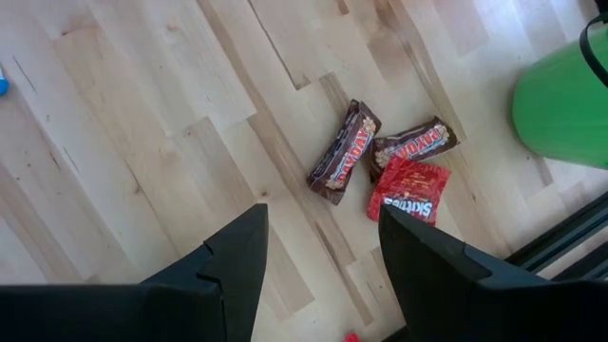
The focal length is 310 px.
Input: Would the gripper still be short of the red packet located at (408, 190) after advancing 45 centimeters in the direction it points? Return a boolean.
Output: false
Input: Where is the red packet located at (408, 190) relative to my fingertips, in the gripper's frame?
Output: 9.9 centimeters right, 7.7 centimeters down, 19.5 centimeters forward
